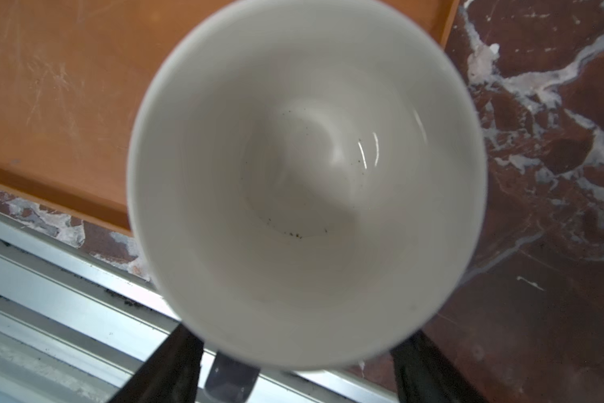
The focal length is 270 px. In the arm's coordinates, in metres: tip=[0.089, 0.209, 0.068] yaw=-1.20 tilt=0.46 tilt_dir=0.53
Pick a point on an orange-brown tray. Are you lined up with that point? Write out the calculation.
Orange-brown tray: pixel (55, 13)
Spot straight below the gripper: (298, 262)
Offset right in the picture ≈ -0.138 m
Offset up in the picture ≈ 0.134 m
Picture right, in the arm's axes = (cos(yaw), sin(yaw)) = (cos(-1.20), sin(-1.20)) = (0.362, -0.932)
Picture up, in the arm's axes = (-sin(yaw), cos(yaw)) = (0.932, 0.362)
Move = offset right · picture right + offset up · picture up = -0.138 · (0.362, -0.932) + 0.134 · (0.932, 0.362) = (0.075, 0.177) m
New position = tip + move = (0.089, 0.209) + (0.075, 0.177) = (0.164, 0.386) m
Length of the move = √(0.075² + 0.177²) = 0.192 m
Lined up (within 0.02 m)? 0.192 ≥ 0.02, so no
